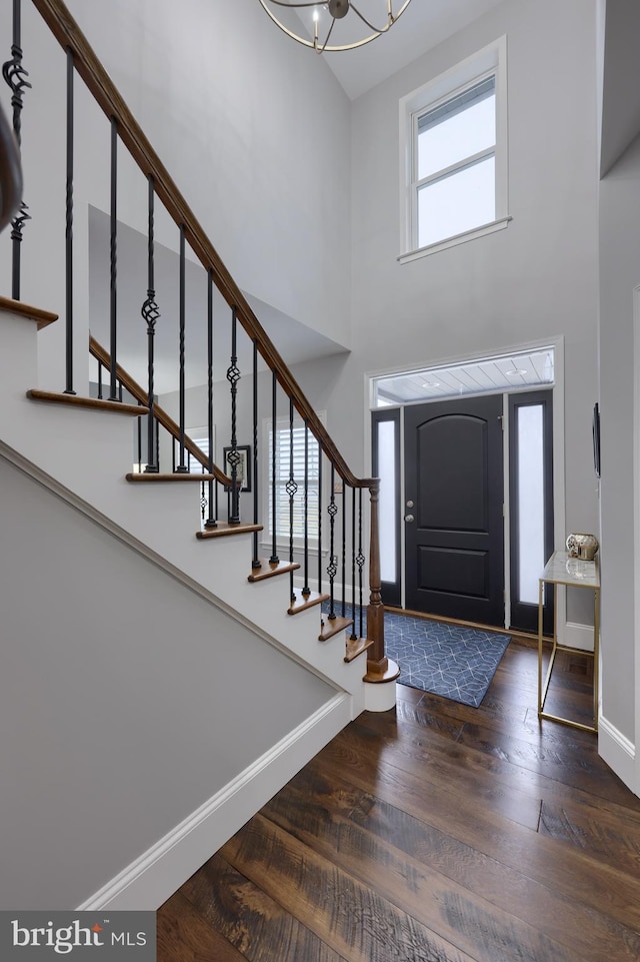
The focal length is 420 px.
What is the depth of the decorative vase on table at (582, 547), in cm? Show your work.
Endpoints: (566, 547), (598, 547)
Real span ≈ 22.2 cm
Span in pixels = 598 − 566 = 32 px
Distance from the camera = focal length × real span / span in pixels = 420 × 22.2 / 32 = 291.4 cm
